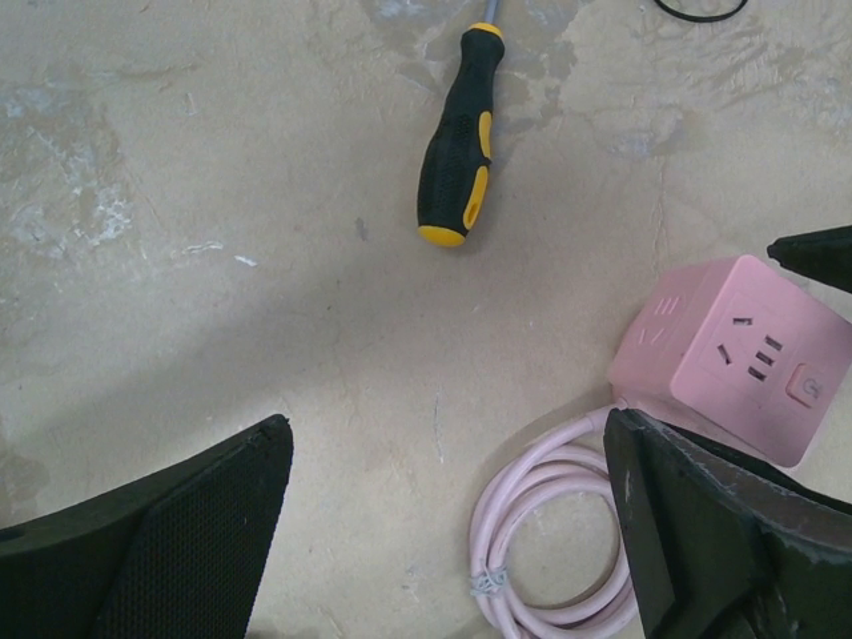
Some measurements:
Panning which way, right or left, would carry the plug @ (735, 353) out of view before it ever reaches the centre?
Answer:
Left.
Would shifting the gripper to the right, as the camera sees it, shrink its sideways misalignment with the plug?
Answer:
Yes.
